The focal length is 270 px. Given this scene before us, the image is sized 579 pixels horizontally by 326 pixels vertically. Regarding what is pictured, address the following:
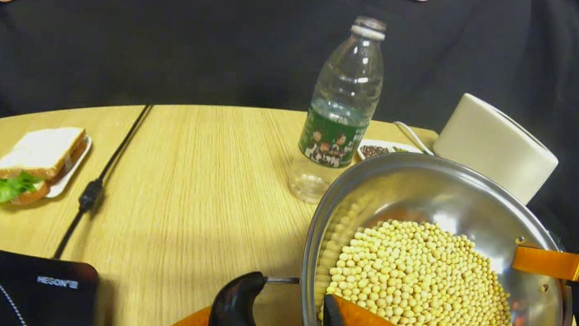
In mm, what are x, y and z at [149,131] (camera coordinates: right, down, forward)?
(-210, -58, 350)

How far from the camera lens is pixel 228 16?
366 millimetres

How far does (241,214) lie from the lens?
0.845 ft

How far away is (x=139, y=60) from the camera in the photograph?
380 mm

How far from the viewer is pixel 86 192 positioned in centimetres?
20.1

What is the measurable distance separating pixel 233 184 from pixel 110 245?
157mm

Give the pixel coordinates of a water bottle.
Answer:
(342,105)

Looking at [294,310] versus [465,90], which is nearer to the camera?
[294,310]

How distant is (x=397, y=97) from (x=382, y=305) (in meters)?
0.52

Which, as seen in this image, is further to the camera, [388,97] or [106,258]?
[388,97]

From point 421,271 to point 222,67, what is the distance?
0.45m

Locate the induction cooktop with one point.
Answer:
[7, 312]

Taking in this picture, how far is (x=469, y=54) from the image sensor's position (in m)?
0.48

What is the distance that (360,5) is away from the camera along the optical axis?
1.256 feet

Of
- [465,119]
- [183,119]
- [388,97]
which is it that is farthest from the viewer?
[388,97]

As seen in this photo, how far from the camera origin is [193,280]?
0.596 ft

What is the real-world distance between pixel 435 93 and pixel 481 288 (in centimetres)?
54.0

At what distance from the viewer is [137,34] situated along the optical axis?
0.34 metres

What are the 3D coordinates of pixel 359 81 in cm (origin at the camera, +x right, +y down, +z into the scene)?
(6.3, -8.3, 21.7)
